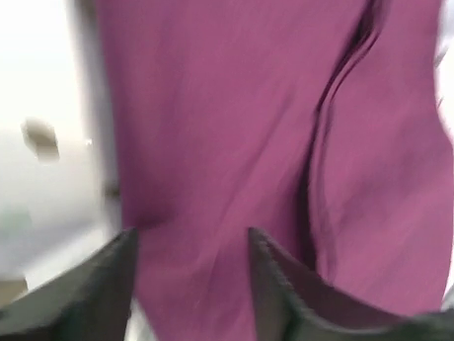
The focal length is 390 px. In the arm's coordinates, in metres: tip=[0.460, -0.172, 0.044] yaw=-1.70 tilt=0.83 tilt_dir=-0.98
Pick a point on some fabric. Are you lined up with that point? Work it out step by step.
Fabric: at (229, 27)
Spot straight below the gripper: (157, 210)
Error right in the picture ≈ 0.040 m
Error up in the picture ≈ 0.075 m
Picture right, in the arm's axes = (cos(yaw), sin(yaw)) = (cos(-1.70), sin(-1.70)) = (-0.129, -0.992)
Picture up, in the arm's axes = (-sin(yaw), cos(yaw)) = (0.992, -0.129)
Move = error right × picture right + error up × picture up = 0.040 × (-0.129, -0.992) + 0.075 × (0.992, -0.129) = (0.069, -0.049) m
Target = tip + move = (0.460, -0.172) + (0.069, -0.049) = (0.529, -0.221) m
Distance to move = √(0.069² + (-0.049)²) = 0.085 m
Lined up (within 0.02 m)? 0.085 ≥ 0.02, so no
